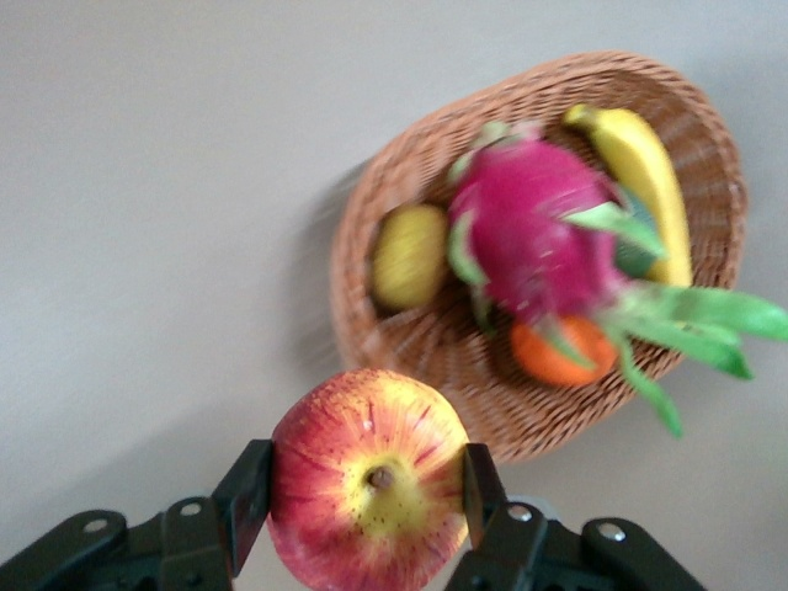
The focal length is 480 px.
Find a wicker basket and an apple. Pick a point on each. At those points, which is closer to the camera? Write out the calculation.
Wicker basket: at (523, 418), depth ≈ 34.1 cm
Apple: at (367, 516), depth ≈ 13.4 cm
Compare the depths: 13.4 < 34.1
Closer to the camera: apple
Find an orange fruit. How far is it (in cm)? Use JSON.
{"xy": [543, 362], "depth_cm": 32.9}
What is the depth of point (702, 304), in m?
0.265
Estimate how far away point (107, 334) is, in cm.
30.1
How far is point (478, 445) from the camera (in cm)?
15.3
